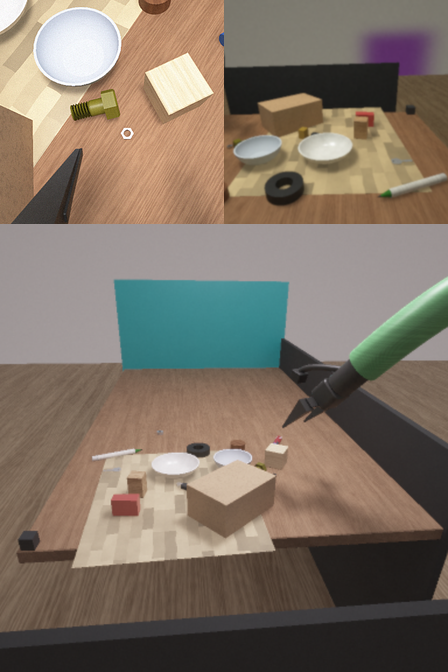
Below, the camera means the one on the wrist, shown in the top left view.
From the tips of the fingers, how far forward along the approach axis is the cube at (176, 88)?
Roughly 120 mm
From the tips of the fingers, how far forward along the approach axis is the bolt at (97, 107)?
Roughly 137 mm
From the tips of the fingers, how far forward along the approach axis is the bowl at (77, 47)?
Roughly 214 mm
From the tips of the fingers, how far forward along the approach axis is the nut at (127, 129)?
Roughly 135 mm
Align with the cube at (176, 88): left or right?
Right
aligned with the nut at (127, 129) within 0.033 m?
No
